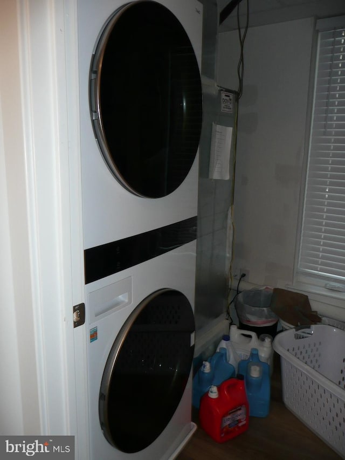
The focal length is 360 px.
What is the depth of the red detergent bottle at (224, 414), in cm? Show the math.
Edge pixels: (224, 381), (224, 442)
True span ≈ 28.0 cm
Apparent span = 442 − 381 = 61 px
Distance from the camera = focal length × true span / apparent span = 360 × 28.0 / 61 = 165.2 cm
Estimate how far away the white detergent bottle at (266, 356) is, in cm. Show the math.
Edge pixels: (270, 335), (270, 375)
True span ≈ 21.8 cm
Apparent span = 375 − 335 = 40 px
Distance from the camera = focal length × true span / apparent span = 360 × 21.8 / 40 = 196.2 cm
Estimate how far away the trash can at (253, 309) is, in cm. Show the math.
Edge pixels: (257, 287), (258, 336)
True span ≈ 30.5 cm
Apparent span = √((258 − 257)² + (336 − 287)²) = 49 px
Distance from the camera = focal length × true span / apparent span = 360 × 30.5 / 49 = 224.1 cm
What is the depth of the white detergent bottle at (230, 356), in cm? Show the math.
Edge pixels: (221, 339), (236, 374)
True span ≈ 20.9 cm
Apparent span = √((236 − 221)² + (374 − 339)²) = 38 px
Distance from the camera = focal length × true span / apparent span = 360 × 20.9 / 38 = 198.0 cm
